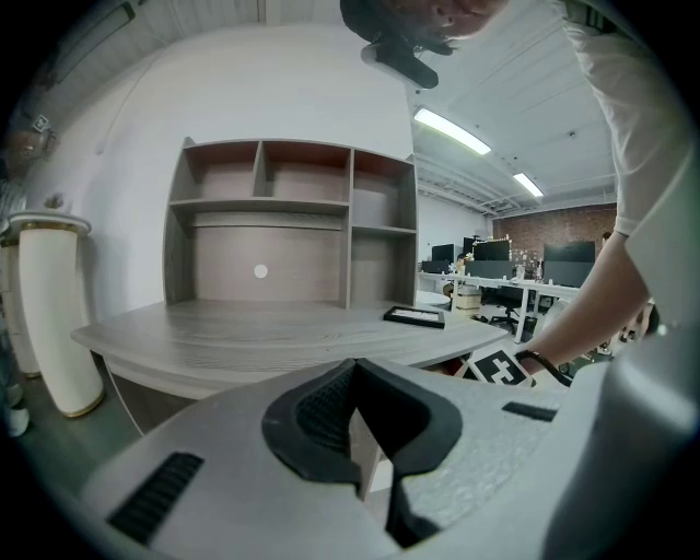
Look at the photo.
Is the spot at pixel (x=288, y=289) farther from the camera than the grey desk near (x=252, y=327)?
yes
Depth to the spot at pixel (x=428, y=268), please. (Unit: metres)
3.404 m
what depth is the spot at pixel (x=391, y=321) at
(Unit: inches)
16.2 in
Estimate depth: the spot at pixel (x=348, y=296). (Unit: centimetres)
52.4 cm
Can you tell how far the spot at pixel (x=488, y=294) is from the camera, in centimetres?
245.2 cm
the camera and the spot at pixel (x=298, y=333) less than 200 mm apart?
no
